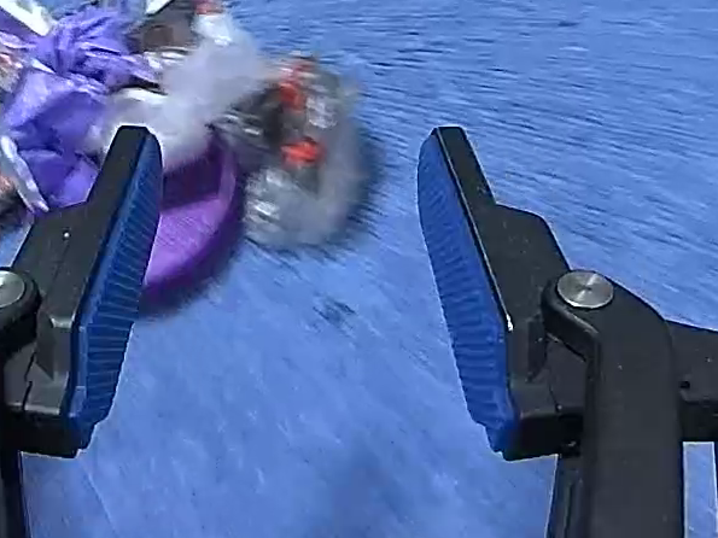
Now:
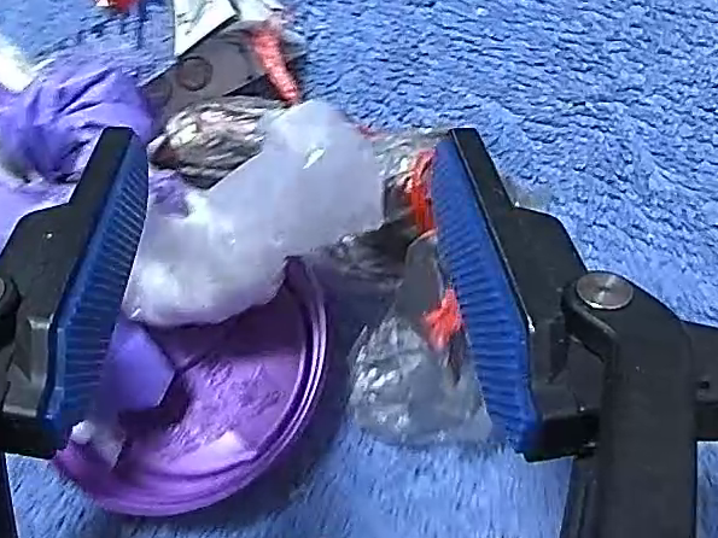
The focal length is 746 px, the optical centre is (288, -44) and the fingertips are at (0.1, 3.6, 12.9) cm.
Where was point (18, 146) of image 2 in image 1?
[45, 63]
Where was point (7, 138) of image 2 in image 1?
[36, 60]
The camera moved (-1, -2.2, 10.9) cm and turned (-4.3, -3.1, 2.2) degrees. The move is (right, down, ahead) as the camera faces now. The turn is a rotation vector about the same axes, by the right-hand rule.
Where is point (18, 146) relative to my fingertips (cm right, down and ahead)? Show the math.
In image 1: (45, 63)
Lens distortion: noticeable, but triangulation still works here
With the camera's turn undone = (45, 63) rotated by (4.3, 3.1, -2.2) degrees = (94, 13)
Parallax in y = 13 - 146 = -133 px
Pixels from centre = 13 - (-44) = 57 px
Depth = (focal length × move down - pixels from centre × move ahead) / parallax = (746 × (-2.2) - 57 × 10.9) / (-133) = (-1641.2 - 621.3) / (-133) = -2262.5 / (-133) = 17.0 cm
Right of the camera ≈ -6.6 cm
Down from the camera ≈ 4.7 cm
From the fingertips = (right, down, depth) - fingertips = (-6.6, 4.7, 17.0) - (0.1, 3.6, 12.9) = (-6.7, 1.1, 4.1) cm
Between the fingers? no
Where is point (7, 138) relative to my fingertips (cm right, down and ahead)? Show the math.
In image 1: (36, 60)
Lens distortion: noticeable, but triangulation still works here
With the camera's turn undone = (36, 60) rotated by (4.3, 3.1, -2.2) degrees = (85, 11)
Parallax in y = 11 - 138 = -127 px
Pixels from centre = 11 - (-44) = 55 px
Depth = (focal length × move down - pixels from centre × move ahead) / parallax = (746 × (-2.2) - 55 × 10.9) / (-127) = (-1641.2 - 599.5) / (-127) = -2240.7 / (-127) = 17.6 cm
Right of the camera ≈ -7.1 cm
Down from the camera ≈ 4.6 cm
From the fingertips = (right, down, depth) - fingertips = (-7.1, 4.6, 17.6) - (0.1, 3.6, 12.9) = (-7.2, 1.0, 4.7) cm
Between the fingers? no
